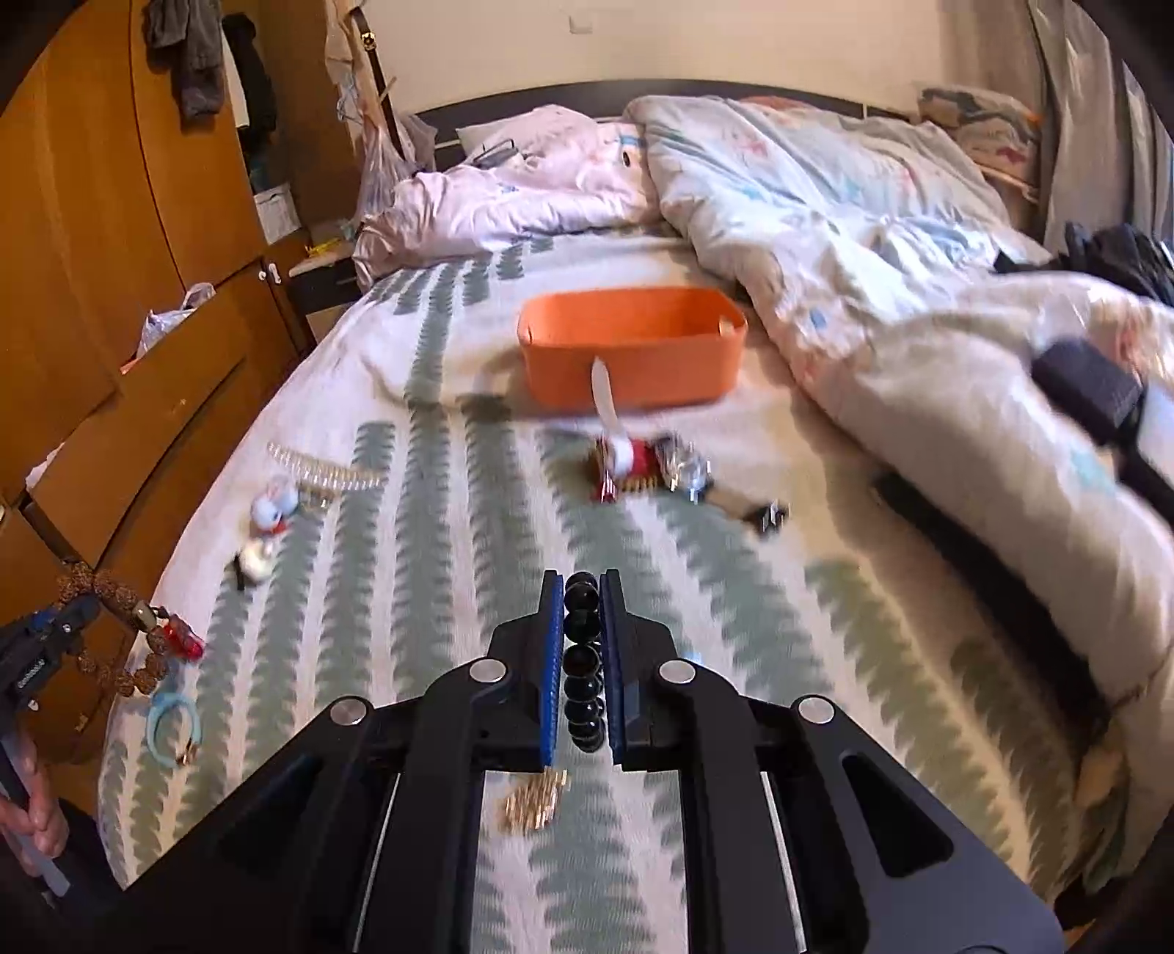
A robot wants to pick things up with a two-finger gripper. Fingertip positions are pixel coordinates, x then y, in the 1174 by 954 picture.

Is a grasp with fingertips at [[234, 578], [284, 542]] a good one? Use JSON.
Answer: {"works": true}

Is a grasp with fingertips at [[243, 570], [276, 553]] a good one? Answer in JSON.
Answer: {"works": true}

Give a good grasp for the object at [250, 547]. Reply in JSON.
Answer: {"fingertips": [[234, 594], [286, 537]]}

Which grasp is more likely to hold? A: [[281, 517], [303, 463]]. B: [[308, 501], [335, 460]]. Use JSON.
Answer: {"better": "B", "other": "blocked"}

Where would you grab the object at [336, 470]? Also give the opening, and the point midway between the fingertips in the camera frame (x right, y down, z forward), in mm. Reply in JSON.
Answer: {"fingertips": [[304, 508], [329, 457]], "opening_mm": 65, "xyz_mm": [-236, 10, 361]}

